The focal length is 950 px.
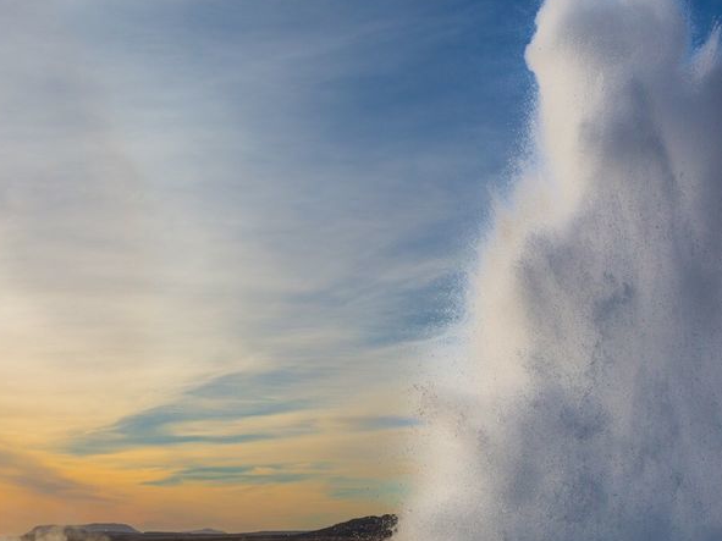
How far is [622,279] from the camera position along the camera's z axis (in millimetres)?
24481

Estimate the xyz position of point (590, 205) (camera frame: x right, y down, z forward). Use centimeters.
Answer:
(631, -177, 2613)

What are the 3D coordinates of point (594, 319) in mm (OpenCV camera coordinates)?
(5931, 1253, 24116)

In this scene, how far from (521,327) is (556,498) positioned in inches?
203

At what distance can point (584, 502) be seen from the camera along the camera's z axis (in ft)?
71.5

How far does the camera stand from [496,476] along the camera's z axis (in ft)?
76.3

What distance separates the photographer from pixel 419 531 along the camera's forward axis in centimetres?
2488

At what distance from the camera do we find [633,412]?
22591 mm

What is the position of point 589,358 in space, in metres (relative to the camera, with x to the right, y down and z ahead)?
(5.72, 2.21, 23.72)

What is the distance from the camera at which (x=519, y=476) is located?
22837 mm

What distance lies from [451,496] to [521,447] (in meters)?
2.75

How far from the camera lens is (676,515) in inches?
843

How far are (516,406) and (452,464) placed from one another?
275 centimetres

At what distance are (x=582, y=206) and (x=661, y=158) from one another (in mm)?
2516

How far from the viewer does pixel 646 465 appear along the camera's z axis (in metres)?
22.0

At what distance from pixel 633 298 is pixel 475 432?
5.26m

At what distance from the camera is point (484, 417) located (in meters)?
24.4

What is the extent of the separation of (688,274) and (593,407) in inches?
174
